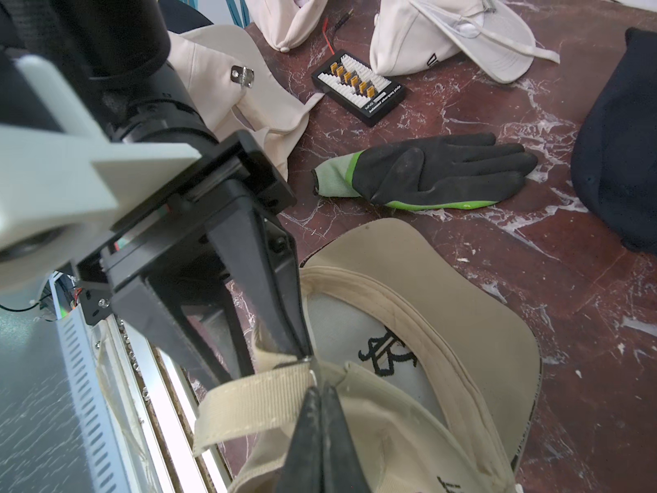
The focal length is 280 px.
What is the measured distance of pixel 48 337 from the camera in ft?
1.255

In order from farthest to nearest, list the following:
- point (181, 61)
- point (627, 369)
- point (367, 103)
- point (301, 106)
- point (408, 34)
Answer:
1. point (301, 106)
2. point (367, 103)
3. point (408, 34)
4. point (181, 61)
5. point (627, 369)

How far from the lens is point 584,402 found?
0.769 feet

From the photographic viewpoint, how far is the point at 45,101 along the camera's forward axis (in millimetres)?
59

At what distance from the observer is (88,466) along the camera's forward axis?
0.302 m

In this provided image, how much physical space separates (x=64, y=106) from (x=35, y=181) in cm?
2.6

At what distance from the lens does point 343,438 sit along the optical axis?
2.80 inches

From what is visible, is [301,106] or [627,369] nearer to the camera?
[627,369]

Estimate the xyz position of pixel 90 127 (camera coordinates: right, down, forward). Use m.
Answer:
(-0.062, -0.029, 0.069)

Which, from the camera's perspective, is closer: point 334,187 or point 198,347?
point 198,347

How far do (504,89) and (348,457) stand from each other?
0.444 metres

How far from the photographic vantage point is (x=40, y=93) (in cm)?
5.9

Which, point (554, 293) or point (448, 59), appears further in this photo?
point (448, 59)

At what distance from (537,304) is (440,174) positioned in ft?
0.508

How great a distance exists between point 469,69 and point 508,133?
0.118 metres

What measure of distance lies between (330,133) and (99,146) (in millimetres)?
371

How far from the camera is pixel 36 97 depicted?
0.189 ft

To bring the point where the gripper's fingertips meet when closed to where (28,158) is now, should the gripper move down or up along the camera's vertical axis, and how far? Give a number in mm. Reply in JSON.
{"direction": "up", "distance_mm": 65}

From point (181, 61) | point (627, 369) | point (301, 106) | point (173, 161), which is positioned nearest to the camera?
point (173, 161)

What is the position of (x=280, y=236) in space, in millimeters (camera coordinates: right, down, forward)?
(-26, -5, 146)

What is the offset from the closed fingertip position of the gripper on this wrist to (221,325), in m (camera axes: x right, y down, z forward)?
(-0.056, -0.009, 0.055)

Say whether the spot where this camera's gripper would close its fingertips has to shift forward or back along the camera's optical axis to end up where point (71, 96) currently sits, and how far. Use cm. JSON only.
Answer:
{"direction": "back", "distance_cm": 2.8}

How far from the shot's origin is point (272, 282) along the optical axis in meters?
0.112

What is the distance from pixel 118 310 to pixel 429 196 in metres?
0.294

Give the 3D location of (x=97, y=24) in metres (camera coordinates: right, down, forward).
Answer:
(-0.094, -0.084, 0.107)

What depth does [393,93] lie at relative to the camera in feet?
1.265

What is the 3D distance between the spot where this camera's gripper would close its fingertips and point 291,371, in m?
0.014
